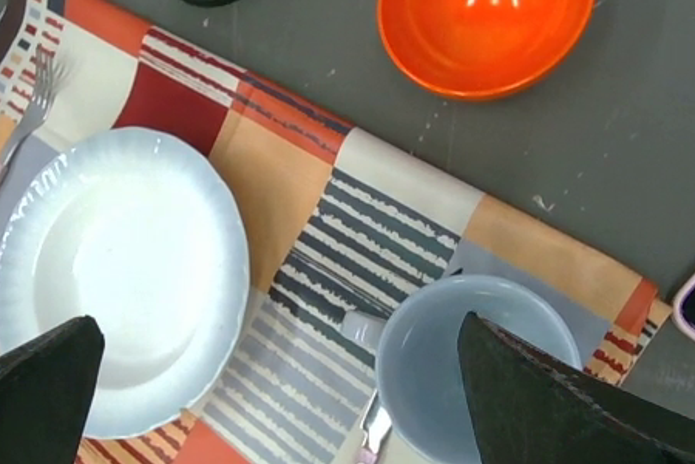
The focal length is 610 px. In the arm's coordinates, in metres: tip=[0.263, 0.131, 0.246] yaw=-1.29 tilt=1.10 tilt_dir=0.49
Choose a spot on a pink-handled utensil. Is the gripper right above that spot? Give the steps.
Pink-handled utensil: at (42, 95)
Going straight down, the gripper lands at: (396, 344)
Offset right in the image ≈ -0.307 m
Offset up in the image ≈ 0.208 m
Image right, in the arm's axes = (cos(yaw), sin(yaw)) = (cos(-1.29), sin(-1.29)) = (0.277, -0.961)
Image up, in the arm's axes = (-sin(yaw), cos(yaw)) = (0.961, 0.277)
Move = offset right × image right + offset up × image up = -0.307 × (0.277, -0.961) + 0.208 × (0.961, 0.277) = (0.115, 0.353) m
New position = tip + move = (0.263, 0.131) + (0.115, 0.353) = (0.378, 0.484) m
Distance to move = √(0.115² + 0.353²) = 0.371 m
Lined up (within 0.02 m)? 0.371 ≥ 0.02, so no
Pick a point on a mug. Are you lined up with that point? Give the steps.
Mug: at (413, 345)
Going straight down, the gripper lands at: (396, 344)
Offset right in the image ≈ 0.005 m
Offset up in the image ≈ 0.000 m
Image right, in the arm's axes = (cos(yaw), sin(yaw)) = (cos(-1.29), sin(-1.29)) = (0.277, -0.961)
Image up, in the arm's axes = (-sin(yaw), cos(yaw)) = (0.961, 0.277)
Move = offset right × image right + offset up × image up = 0.005 × (0.277, -0.961) + 0.000 × (0.961, 0.277) = (0.001, -0.005) m
New position = tip + move = (0.263, 0.131) + (0.001, -0.005) = (0.264, 0.126) m
Distance to move = √(0.001² + (-0.005)²) = 0.005 m
Lined up (within 0.02 m)? 0.005 < 0.02, so yes
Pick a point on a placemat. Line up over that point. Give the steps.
Placemat: at (354, 225)
Going straight down, the gripper lands at: (396, 344)
Offset right in the image ≈ -0.042 m
Offset up in the image ≈ 0.078 m
Image right, in the arm's axes = (cos(yaw), sin(yaw)) = (cos(-1.29), sin(-1.29)) = (0.277, -0.961)
Image up, in the arm's axes = (-sin(yaw), cos(yaw)) = (0.961, 0.277)
Move = offset right × image right + offset up × image up = -0.042 × (0.277, -0.961) + 0.078 × (0.961, 0.277) = (0.063, 0.062) m
New position = tip + move = (0.263, 0.131) + (0.063, 0.062) = (0.326, 0.193) m
Distance to move = √(0.063² + 0.062²) = 0.088 m
Lined up already (within 0.02 m)? 0.088 ≥ 0.02, so no
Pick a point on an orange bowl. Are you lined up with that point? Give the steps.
Orange bowl: at (485, 2)
Going straight down, the gripper lands at: (396, 344)
Offset right in the image ≈ 0.047 m
Offset up in the image ≈ 0.195 m
Image right, in the arm's axes = (cos(yaw), sin(yaw)) = (cos(-1.29), sin(-1.29)) = (0.277, -0.961)
Image up, in the arm's axes = (-sin(yaw), cos(yaw)) = (0.961, 0.277)
Move = offset right × image right + offset up × image up = 0.047 × (0.277, -0.961) + 0.195 × (0.961, 0.277) = (0.200, 0.009) m
New position = tip + move = (0.263, 0.131) + (0.200, 0.009) = (0.463, 0.140) m
Distance to move = √(0.200² + 0.009²) = 0.200 m
Lined up (within 0.02 m)? 0.200 ≥ 0.02, so no
